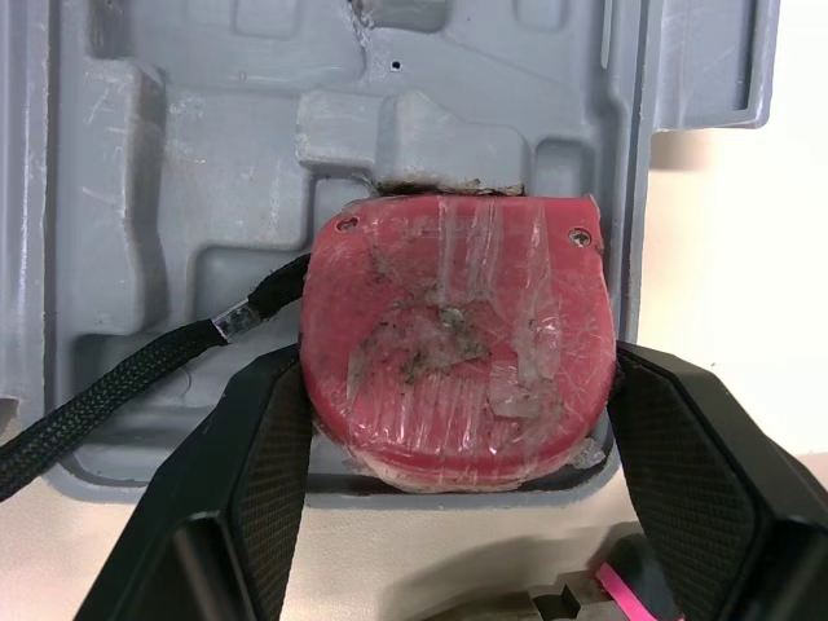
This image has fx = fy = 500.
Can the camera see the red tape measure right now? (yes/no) yes
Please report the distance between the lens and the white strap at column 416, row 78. white strap not found
